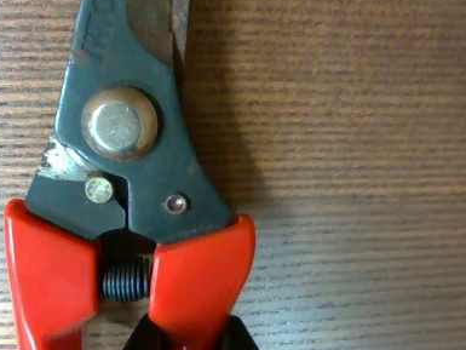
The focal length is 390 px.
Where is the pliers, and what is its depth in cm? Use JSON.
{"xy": [125, 198], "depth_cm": 7.9}
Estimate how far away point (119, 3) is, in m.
0.07
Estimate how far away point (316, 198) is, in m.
0.09
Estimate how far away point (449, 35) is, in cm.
8.2
